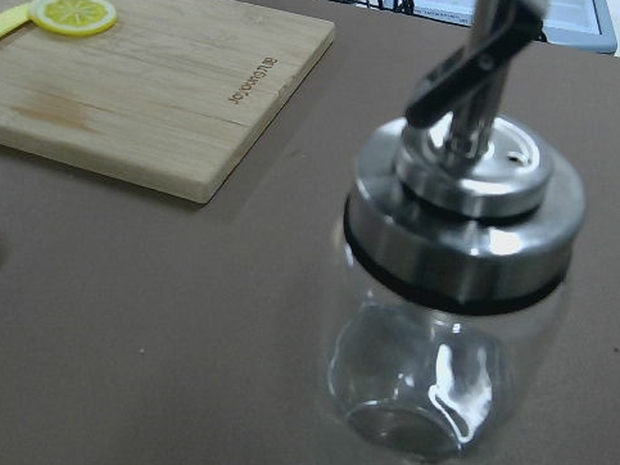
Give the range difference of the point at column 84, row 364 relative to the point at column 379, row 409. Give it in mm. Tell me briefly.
It's 131mm farther away.
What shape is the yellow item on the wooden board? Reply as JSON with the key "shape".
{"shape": "round"}
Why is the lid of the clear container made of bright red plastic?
The lid isn't red plastic; it is silver and looks like metal, with a black band below it.
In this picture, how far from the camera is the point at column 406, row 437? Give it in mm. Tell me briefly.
149mm.
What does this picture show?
A clear container with a silver top stands on a brown surface, with a wooden cutting board and a yellow lemon-slice-shaped item behind it.
